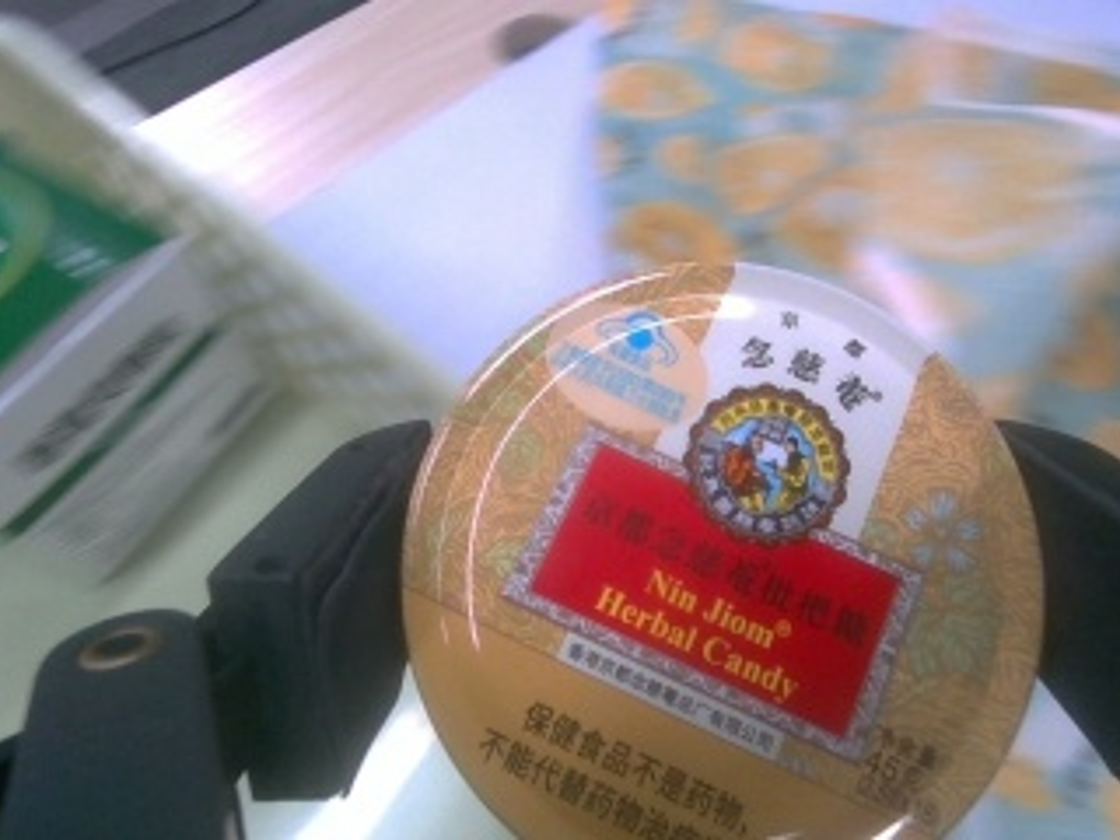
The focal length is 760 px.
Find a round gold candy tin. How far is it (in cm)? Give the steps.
Location: (722, 551)
Endpoints: (407, 553), (1037, 553)
Span in the image = 1037 − 407 = 630 px
Actual span ≈ 6.1 cm
Distance from the camera = focal length × actual span / span in the image = 760 × 6.1 / 630 = 7.4 cm
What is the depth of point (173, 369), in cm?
19.9
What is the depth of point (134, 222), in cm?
18.3
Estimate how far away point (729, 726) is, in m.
0.070
